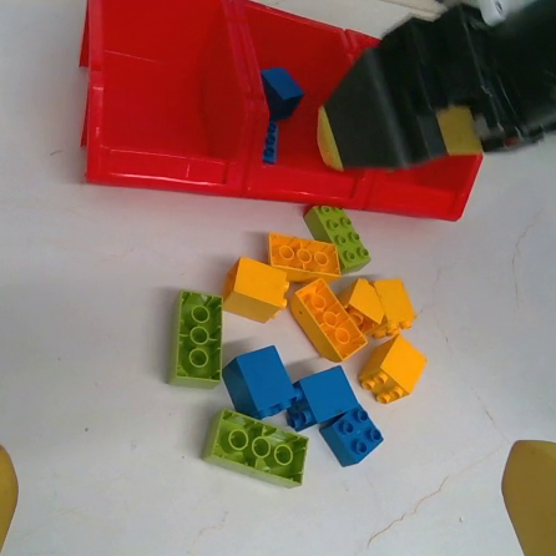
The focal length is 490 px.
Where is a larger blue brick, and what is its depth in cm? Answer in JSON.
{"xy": [256, 379], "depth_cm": 32.2}
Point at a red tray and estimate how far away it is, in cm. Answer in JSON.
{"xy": [176, 56], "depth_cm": 46.1}
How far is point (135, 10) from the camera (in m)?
0.42
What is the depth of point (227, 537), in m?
0.30
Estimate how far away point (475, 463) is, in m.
0.40
